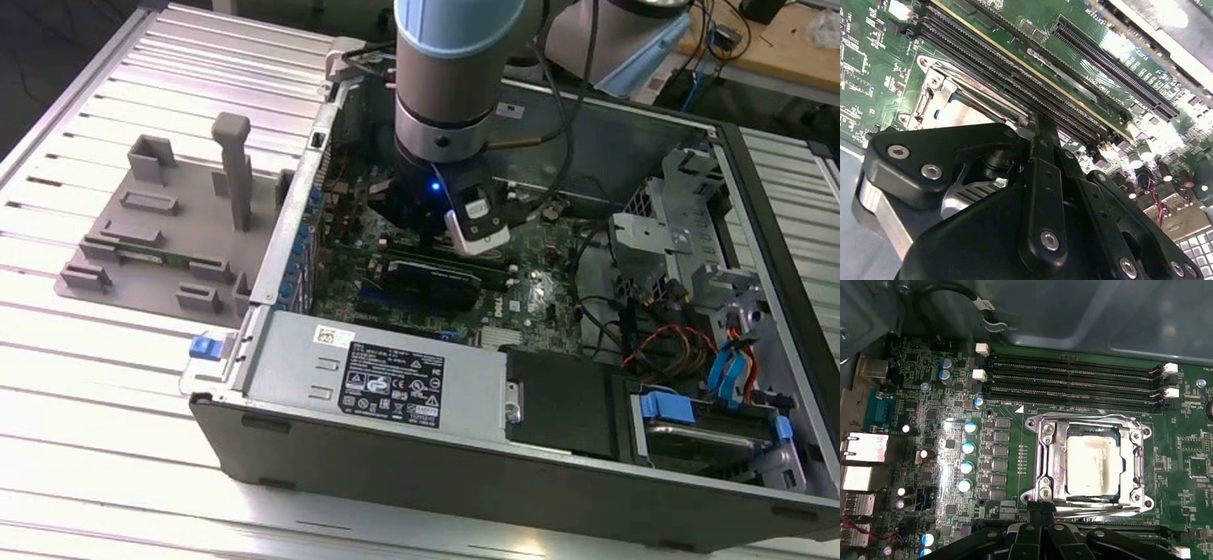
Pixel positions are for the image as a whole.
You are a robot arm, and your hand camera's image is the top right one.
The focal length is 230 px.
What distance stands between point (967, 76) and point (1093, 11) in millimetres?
86

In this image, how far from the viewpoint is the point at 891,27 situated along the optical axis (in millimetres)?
125

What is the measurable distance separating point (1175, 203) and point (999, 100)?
5.93 inches

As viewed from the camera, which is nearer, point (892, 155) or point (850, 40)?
point (892, 155)

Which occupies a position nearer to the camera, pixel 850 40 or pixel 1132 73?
pixel 1132 73

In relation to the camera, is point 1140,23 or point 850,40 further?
point 850,40

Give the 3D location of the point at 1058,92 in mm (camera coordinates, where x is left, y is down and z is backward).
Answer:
(-21, -30, -148)

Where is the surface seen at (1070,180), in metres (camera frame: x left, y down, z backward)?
(-0.021, 0.019, -0.105)

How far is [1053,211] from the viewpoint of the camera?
7.6 centimetres

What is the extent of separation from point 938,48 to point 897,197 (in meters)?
0.105

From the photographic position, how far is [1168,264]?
0.079 m

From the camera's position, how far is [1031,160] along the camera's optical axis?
104 millimetres

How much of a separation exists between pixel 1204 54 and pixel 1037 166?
0.065 metres

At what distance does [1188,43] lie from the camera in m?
0.061

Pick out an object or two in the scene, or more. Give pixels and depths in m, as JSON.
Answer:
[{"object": "cpu", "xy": [966, 110], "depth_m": 0.161}]

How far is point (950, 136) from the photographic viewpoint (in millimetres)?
93

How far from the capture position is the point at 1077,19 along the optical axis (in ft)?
0.409

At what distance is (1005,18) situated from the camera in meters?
0.131
